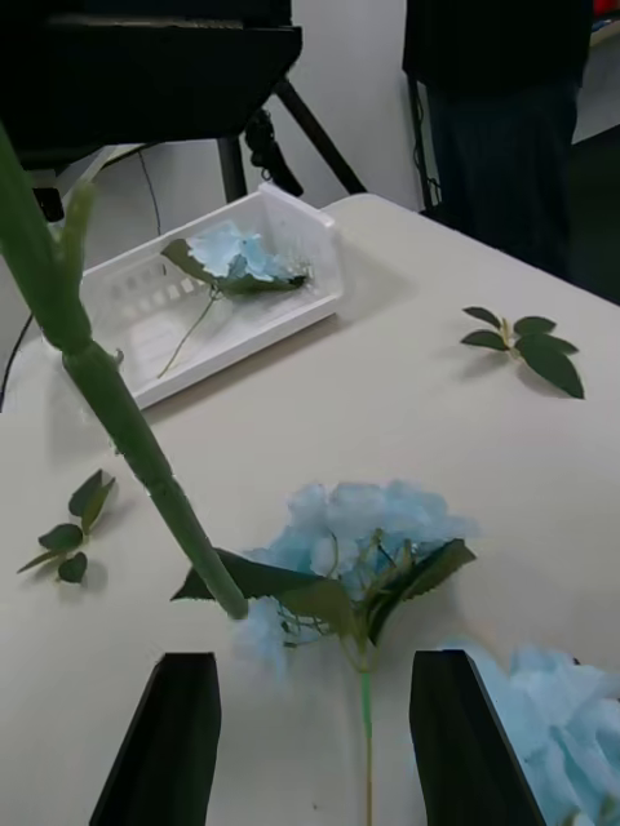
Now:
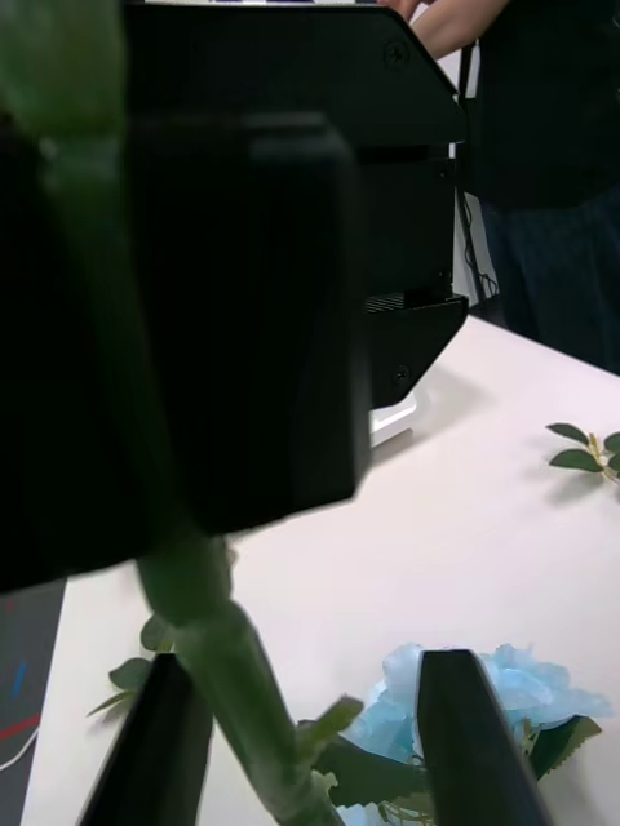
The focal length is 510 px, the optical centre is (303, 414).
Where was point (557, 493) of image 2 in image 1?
[466, 370]
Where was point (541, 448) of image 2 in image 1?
[458, 331]
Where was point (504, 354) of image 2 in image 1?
[433, 246]
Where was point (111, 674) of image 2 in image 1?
[41, 539]
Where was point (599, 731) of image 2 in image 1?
[474, 558]
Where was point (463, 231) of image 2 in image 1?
[413, 128]
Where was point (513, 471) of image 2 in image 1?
[429, 352]
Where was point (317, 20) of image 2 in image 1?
out of view
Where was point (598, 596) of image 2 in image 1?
[489, 455]
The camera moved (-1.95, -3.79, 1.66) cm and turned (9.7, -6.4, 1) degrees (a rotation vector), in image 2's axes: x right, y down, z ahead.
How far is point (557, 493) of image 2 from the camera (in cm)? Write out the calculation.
Match in image 1: (466, 370)
Lens distortion: small
With the camera's turn undone = (466, 370) rotated by (-9.7, 6.4, -1) degrees = (531, 453)
Parallax in y = 453 - 493 = -40 px
Pixels from centre = 453 - 414 = 39 px
Depth = (focal length · move down - pixels from centre · move ahead) / parallax = (510 · (-3.79) - 39 · 1.66) / (-40) = (-1932.9 - 64.74) / (-40) = -1997.64 / (-40) = 49.9 cm
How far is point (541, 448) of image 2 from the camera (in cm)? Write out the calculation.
Match in image 1: (458, 331)
Lens distortion: small
With the camera's turn undone = (458, 331) rotated by (-9.7, 6.4, -1) degrees = (519, 413)
Parallax in y = 413 - 448 = -35 px
Pixels from centre = 413 - 414 = -1 px
Depth = (focal length · move down - pixels from centre · move ahead) / parallax = (510 · (-3.79) - (-1) · 1.66) / (-35) = (-1932.9 - (-1.66)) / (-35) = -1931.24 / (-35) = 55.2 cm
